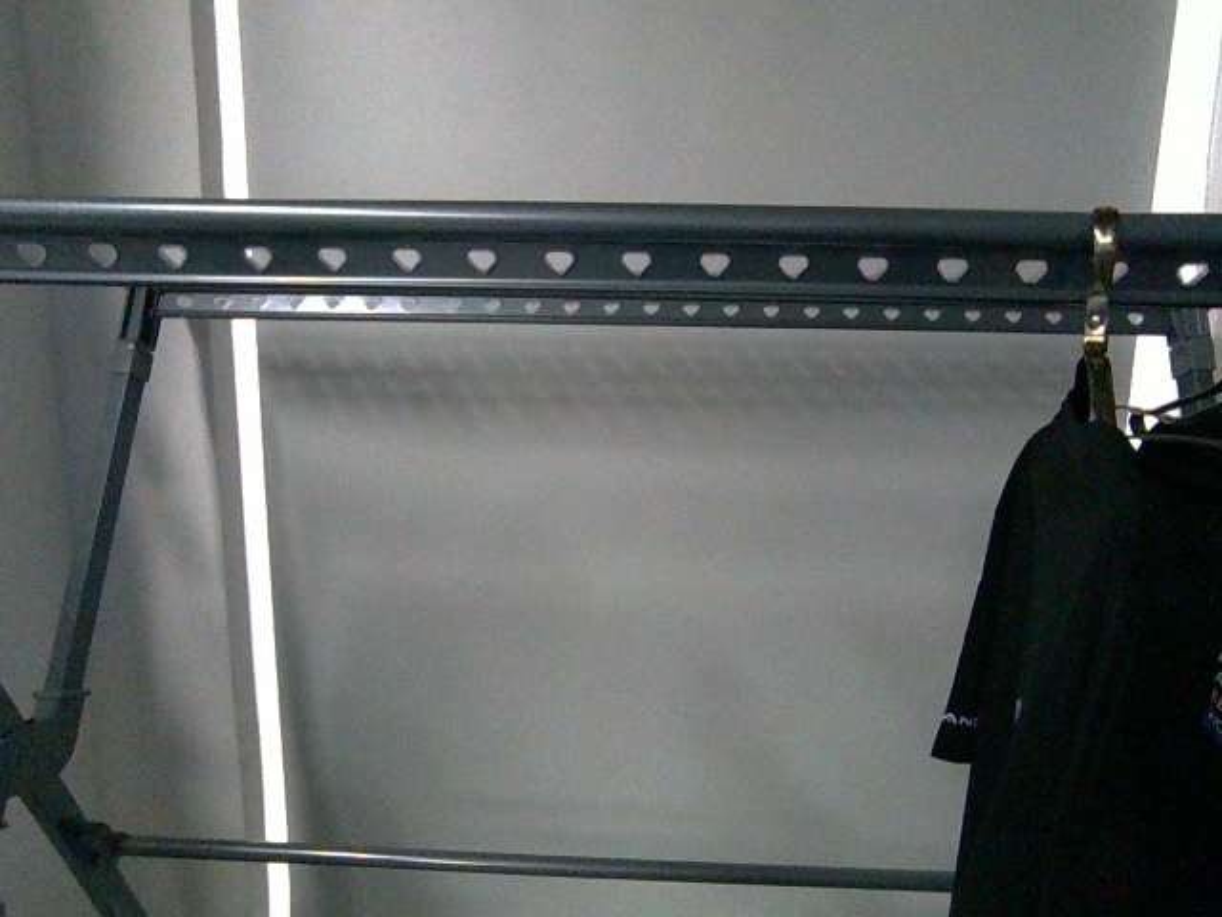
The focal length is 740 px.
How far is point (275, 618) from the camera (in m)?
1.401
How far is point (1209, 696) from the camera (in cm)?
66.1
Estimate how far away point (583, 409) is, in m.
1.273
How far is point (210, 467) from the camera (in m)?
1.293
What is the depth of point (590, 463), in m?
1.091
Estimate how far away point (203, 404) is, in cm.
119.6
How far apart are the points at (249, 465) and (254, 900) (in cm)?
79.9
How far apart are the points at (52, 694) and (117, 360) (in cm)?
45.7
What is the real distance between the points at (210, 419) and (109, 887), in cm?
67.4
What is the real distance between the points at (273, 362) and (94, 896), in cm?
79.2
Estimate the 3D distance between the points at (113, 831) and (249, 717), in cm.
25.9
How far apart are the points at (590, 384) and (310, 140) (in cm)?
63.6
